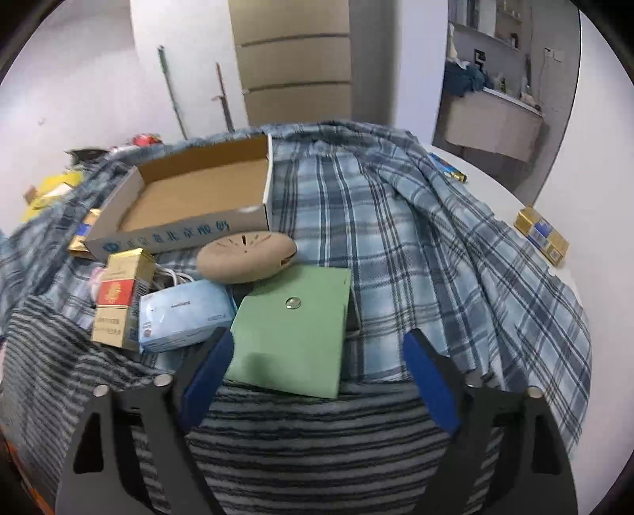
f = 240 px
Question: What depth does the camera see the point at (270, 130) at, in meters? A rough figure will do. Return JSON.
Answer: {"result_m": 0.41}

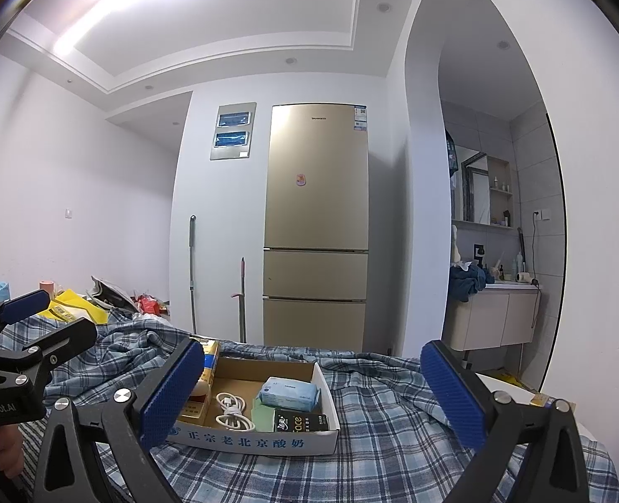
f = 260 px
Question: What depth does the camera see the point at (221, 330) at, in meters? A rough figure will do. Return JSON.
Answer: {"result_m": 1.83}

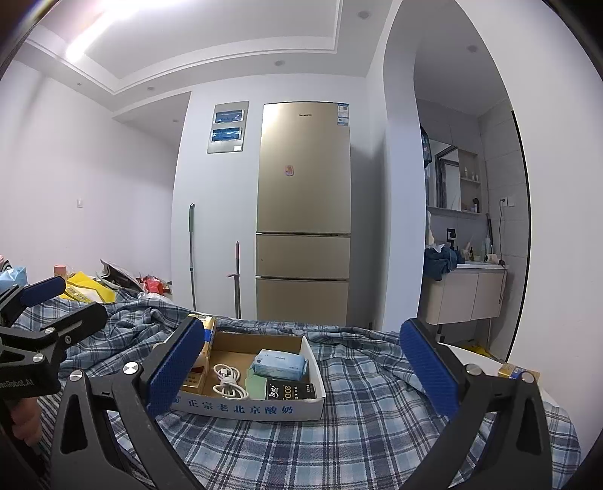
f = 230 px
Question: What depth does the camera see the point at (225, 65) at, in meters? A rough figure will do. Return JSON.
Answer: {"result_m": 1.51}

